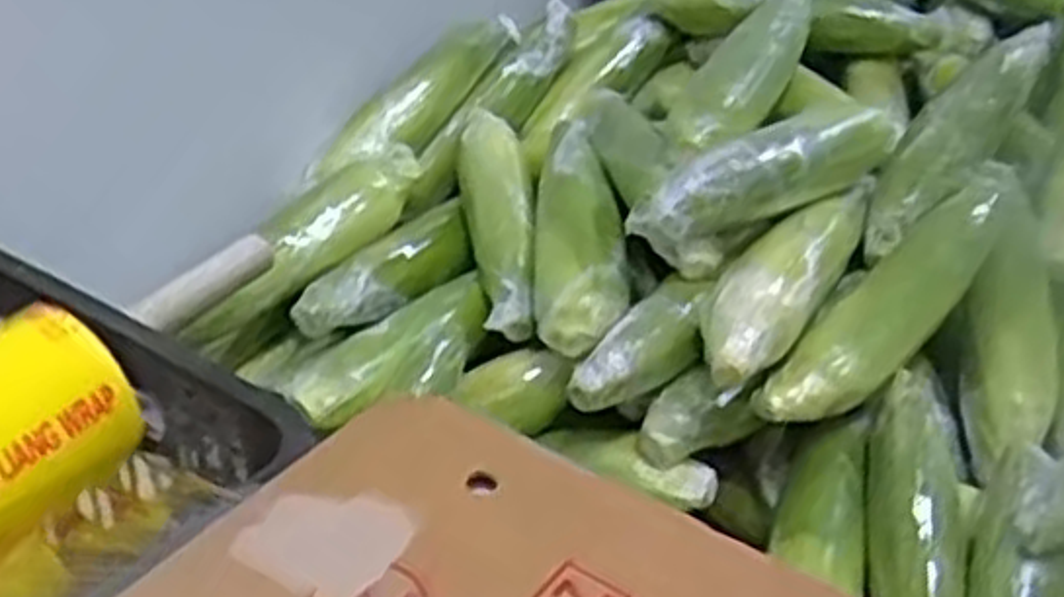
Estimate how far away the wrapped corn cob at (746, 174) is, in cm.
86.2
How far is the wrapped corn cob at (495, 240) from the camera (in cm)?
92.8
